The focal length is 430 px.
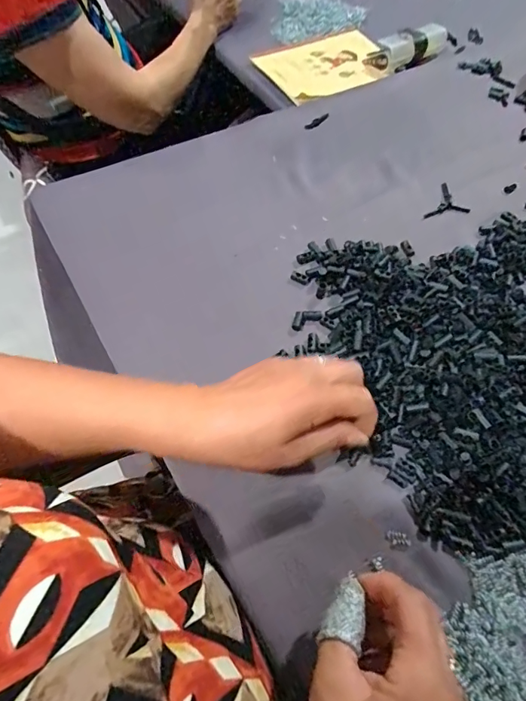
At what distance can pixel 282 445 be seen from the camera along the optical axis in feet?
0.91

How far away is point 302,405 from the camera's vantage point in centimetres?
27.1

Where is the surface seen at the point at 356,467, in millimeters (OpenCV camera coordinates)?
(78, 97, 355)

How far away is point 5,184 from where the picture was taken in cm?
121.8

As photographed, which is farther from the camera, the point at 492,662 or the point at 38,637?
the point at 492,662

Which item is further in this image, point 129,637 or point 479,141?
point 479,141

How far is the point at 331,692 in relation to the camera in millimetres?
223

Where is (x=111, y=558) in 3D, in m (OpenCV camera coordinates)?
(-0.074, 0.101, 0.208)

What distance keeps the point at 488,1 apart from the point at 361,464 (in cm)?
106.3

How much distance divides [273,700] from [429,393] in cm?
24.7

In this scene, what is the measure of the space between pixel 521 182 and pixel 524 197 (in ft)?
0.09

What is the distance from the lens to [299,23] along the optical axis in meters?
0.79

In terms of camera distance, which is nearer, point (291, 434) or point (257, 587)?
point (291, 434)

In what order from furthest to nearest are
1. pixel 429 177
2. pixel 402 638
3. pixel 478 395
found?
pixel 429 177 → pixel 478 395 → pixel 402 638

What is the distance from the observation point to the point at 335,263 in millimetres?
448

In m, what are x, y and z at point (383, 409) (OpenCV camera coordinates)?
(0.103, 0.050, 0.366)

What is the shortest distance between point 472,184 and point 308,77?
1.028 feet

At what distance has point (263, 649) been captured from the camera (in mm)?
286

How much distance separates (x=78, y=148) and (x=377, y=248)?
1.679ft

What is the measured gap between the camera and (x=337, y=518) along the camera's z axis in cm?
33.5

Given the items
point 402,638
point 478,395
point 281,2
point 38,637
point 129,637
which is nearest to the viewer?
point 38,637

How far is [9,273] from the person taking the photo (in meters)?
1.13

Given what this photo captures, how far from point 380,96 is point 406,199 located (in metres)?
0.22
